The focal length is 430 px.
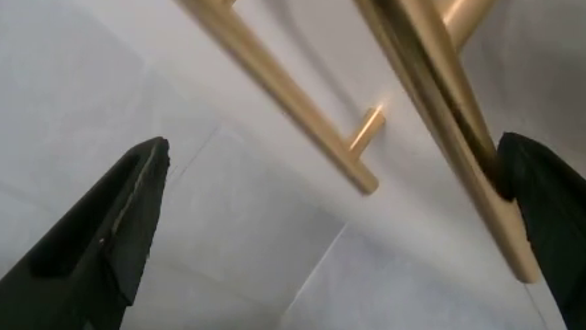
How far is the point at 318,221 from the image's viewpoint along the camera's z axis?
32.95 inches

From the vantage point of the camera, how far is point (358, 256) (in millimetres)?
854

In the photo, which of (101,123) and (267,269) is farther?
(267,269)

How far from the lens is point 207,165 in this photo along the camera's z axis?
25.30 inches

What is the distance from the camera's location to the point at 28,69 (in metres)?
0.47

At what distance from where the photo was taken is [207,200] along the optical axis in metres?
0.67

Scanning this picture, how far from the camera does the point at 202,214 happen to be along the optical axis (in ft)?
2.20

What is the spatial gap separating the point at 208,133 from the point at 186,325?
346 mm

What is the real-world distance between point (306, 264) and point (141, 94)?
48.1 centimetres

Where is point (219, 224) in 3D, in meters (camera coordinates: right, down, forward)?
(-0.117, 0.095, 0.698)

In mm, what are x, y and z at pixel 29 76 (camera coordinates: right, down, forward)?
(-281, -95, 469)

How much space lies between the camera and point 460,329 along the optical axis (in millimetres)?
691

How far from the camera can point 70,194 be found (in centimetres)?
54.3

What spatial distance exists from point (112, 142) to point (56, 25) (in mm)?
149

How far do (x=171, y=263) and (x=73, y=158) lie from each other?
230mm

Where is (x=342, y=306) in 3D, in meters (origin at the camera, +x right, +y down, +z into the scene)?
(0.093, 0.265, 0.817)

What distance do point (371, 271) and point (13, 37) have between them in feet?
2.17

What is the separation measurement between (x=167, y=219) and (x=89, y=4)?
1.028 feet

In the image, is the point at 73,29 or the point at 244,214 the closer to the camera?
the point at 73,29

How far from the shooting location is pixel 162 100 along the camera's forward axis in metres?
0.57
